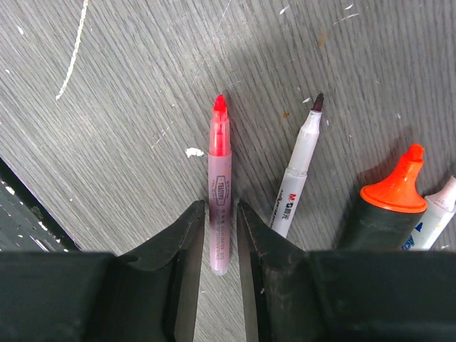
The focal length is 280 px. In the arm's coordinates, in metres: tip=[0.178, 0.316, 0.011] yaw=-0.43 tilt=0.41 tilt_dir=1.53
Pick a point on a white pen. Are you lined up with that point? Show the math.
White pen: at (295, 176)
Going straight down, the gripper lands at: (220, 207)
Gap right in the image ≈ 0.036 m
Gap up in the image ≈ 0.027 m
Image right, in the arm's axes = (cos(yaw), sin(yaw)) = (cos(-0.43), sin(-0.43)) = (0.909, -0.417)
Image up, in the arm's axes = (-sin(yaw), cos(yaw)) = (0.417, 0.909)
Move = gap right × image right + gap up × image up = 0.036 × (0.909, -0.417) + 0.027 × (0.417, 0.909) = (0.044, 0.010) m
Target = tip + move = (0.178, 0.316) + (0.044, 0.010) = (0.222, 0.326) m
Length of the move = √(0.044² + 0.010²) = 0.045 m
Lined up (within 0.02 m)? 0.045 ≥ 0.02, so no
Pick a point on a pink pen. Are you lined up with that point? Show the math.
Pink pen: at (219, 170)
Going straight down, the gripper lands at: (220, 207)
Gap right in the image ≈ 0.001 m
Gap up in the image ≈ 0.028 m
Image right, in the arm's axes = (cos(yaw), sin(yaw)) = (cos(-0.43), sin(-0.43)) = (0.909, -0.417)
Image up, in the arm's axes = (-sin(yaw), cos(yaw)) = (0.417, 0.909)
Move = gap right × image right + gap up × image up = 0.001 × (0.909, -0.417) + 0.028 × (0.417, 0.909) = (0.013, 0.025) m
Target = tip + move = (0.178, 0.316) + (0.013, 0.025) = (0.191, 0.341) m
Length of the move = √(0.013² + 0.025²) = 0.028 m
Lined up (within 0.02 m)? 0.028 ≥ 0.02, so no
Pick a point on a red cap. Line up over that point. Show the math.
Red cap: at (395, 194)
Going straight down, the gripper lands at: (220, 207)
Gap right in the image ≈ 0.076 m
Gap up in the image ≈ 0.026 m
Image right, in the arm's axes = (cos(yaw), sin(yaw)) = (cos(-0.43), sin(-0.43)) = (0.909, -0.417)
Image up, in the arm's axes = (-sin(yaw), cos(yaw)) = (0.417, 0.909)
Move = gap right × image right + gap up × image up = 0.076 × (0.909, -0.417) + 0.026 × (0.417, 0.909) = (0.080, -0.008) m
Target = tip + move = (0.178, 0.316) + (0.080, -0.008) = (0.258, 0.308) m
Length of the move = √(0.080² + (-0.008)²) = 0.080 m
Lined up before moving (within 0.02 m)? 0.080 ≥ 0.02, so no
